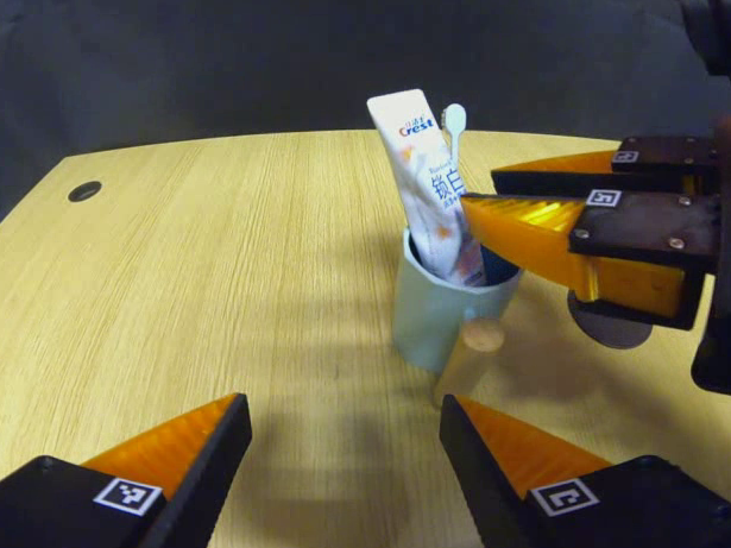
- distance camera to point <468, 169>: 47.9 centimetres
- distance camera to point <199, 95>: 46.3 centimetres
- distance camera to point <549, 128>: 57.5 centimetres
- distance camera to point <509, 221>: 14.7 centimetres
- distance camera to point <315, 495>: 18.9 centimetres
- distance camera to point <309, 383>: 24.8 centimetres
